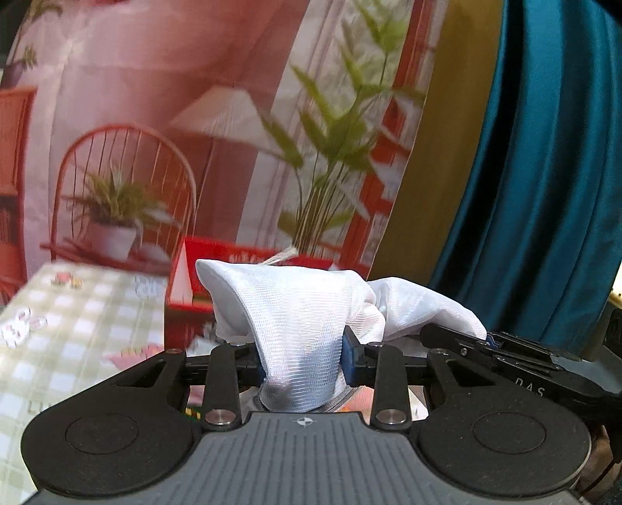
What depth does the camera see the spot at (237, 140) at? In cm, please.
59.7cm
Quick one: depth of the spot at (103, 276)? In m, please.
0.493m
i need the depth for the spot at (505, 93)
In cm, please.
65.3cm
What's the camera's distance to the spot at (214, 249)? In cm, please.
49.6cm
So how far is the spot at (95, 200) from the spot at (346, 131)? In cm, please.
63.3cm
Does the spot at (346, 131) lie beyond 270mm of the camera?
yes
